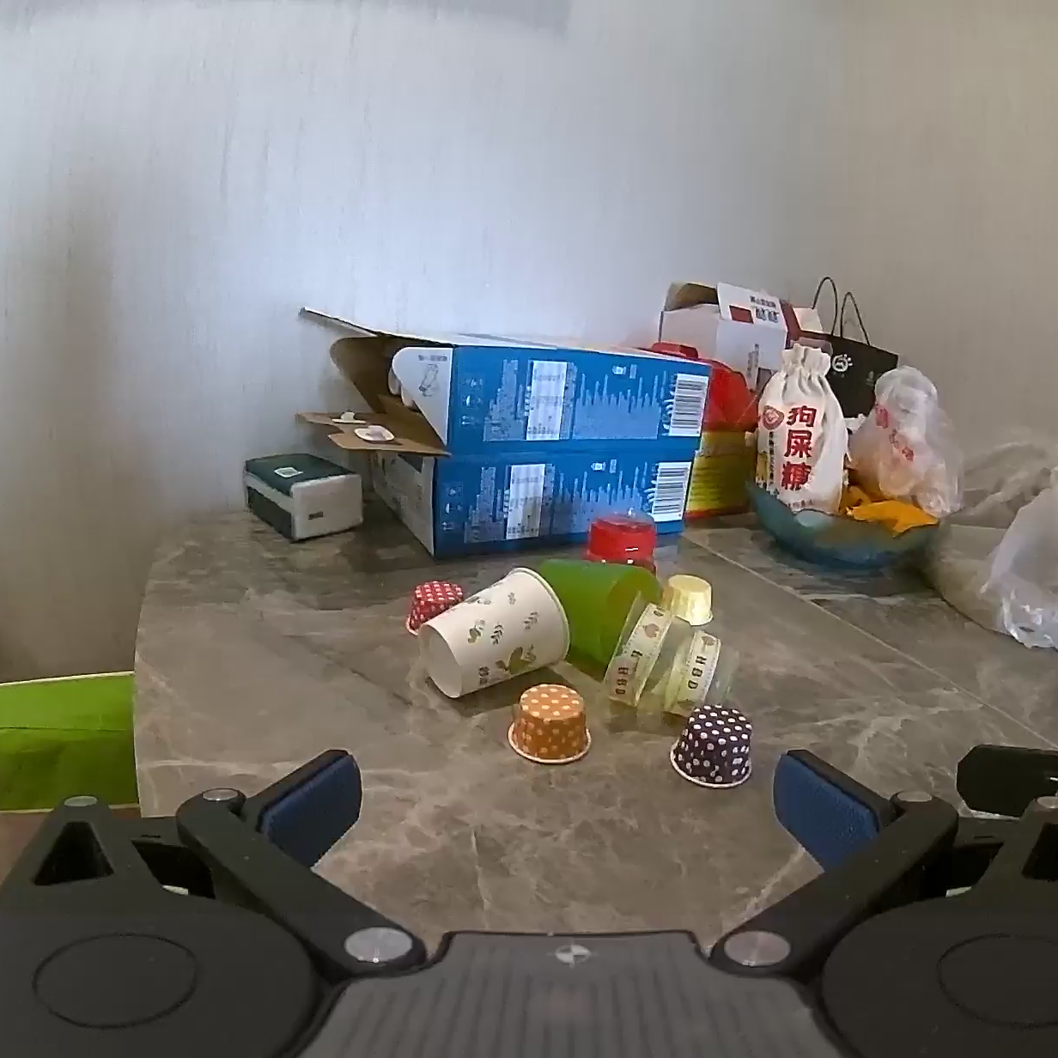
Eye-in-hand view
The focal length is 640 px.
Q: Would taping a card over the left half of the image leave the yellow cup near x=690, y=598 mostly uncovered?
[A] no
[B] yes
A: [B] yes
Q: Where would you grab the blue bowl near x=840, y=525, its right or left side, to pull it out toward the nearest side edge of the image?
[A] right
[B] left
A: [A] right
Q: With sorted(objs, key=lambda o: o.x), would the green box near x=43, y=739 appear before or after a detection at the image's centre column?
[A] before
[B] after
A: [A] before
